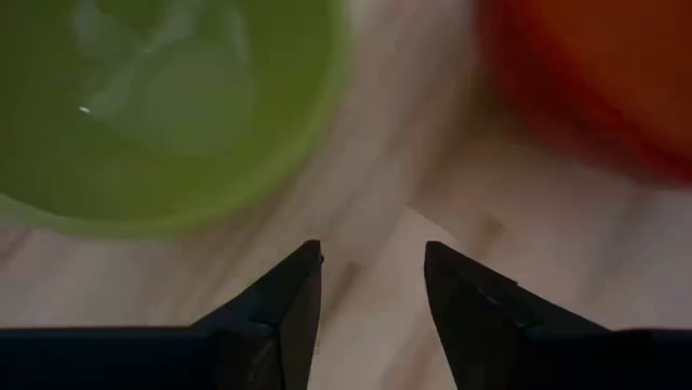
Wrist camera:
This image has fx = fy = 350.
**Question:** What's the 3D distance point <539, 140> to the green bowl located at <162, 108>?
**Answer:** Around 26.2 cm.

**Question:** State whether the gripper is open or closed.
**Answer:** The gripper is open, with a gap between its two black fingers.

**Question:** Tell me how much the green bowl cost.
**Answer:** I can't tell the green bowl's price from this photo.

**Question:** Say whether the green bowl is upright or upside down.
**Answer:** The green bowl is upright, with its inside facing the camera.

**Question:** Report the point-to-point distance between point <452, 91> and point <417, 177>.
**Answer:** Around 7.1 cm.

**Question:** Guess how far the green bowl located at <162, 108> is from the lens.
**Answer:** Around 22.2 cm.

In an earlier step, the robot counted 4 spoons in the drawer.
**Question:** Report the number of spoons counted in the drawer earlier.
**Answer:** The robot counted 4 spoons in the drawer.

